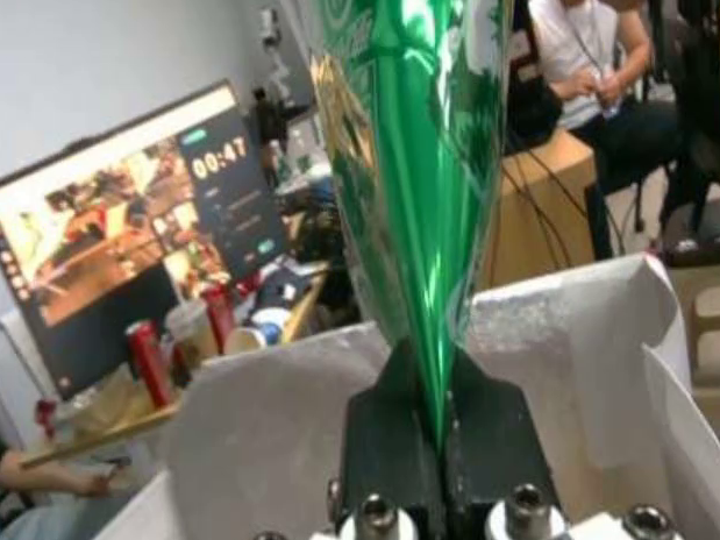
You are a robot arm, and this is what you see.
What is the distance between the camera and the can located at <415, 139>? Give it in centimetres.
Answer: The camera is 11 centimetres from the can located at <415, 139>.
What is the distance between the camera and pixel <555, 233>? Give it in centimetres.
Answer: The camera is 148 centimetres from pixel <555, 233>.
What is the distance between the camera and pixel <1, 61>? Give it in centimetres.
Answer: The camera is 302 centimetres from pixel <1, 61>.
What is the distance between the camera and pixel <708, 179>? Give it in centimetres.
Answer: The camera is 158 centimetres from pixel <708, 179>.
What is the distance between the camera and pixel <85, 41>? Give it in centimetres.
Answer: The camera is 360 centimetres from pixel <85, 41>.
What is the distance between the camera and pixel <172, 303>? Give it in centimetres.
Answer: The camera is 132 centimetres from pixel <172, 303>.
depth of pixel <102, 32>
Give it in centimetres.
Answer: Around 375 centimetres.
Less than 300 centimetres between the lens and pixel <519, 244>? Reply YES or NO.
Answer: YES
